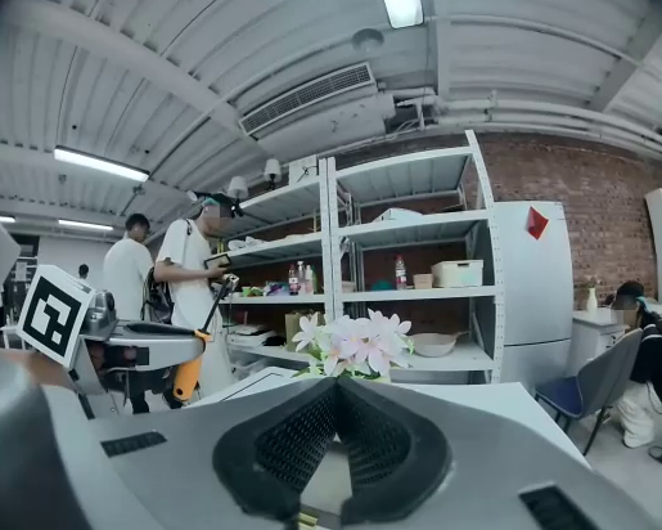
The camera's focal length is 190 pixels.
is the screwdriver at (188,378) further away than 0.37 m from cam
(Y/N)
N.
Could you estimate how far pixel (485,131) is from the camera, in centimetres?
Depth: 144.1 cm.
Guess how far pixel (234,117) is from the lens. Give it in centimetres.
Pixel (234,117) sits about 162.7 cm away.
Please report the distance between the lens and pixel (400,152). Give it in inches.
It's about 70.4 in away.
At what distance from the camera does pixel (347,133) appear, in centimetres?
That's 173.8 cm.
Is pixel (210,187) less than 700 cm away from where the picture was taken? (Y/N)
Y.
